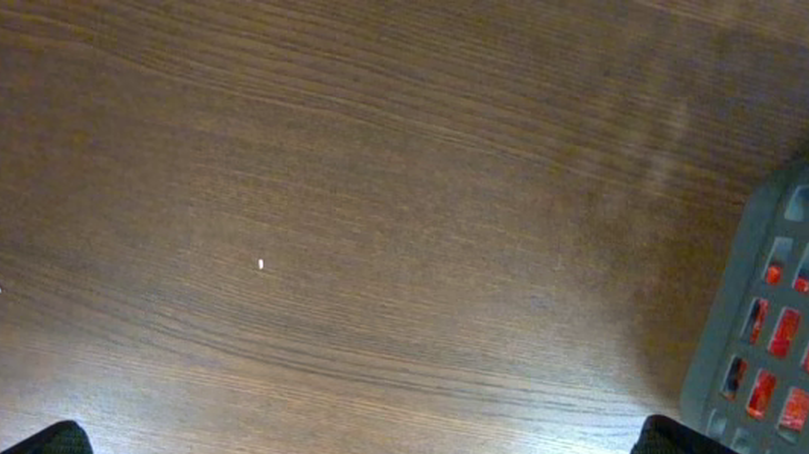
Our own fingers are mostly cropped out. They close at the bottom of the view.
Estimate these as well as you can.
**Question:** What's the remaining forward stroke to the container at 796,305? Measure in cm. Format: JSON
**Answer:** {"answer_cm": 16.3}

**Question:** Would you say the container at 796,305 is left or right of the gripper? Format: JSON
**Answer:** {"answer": "right"}

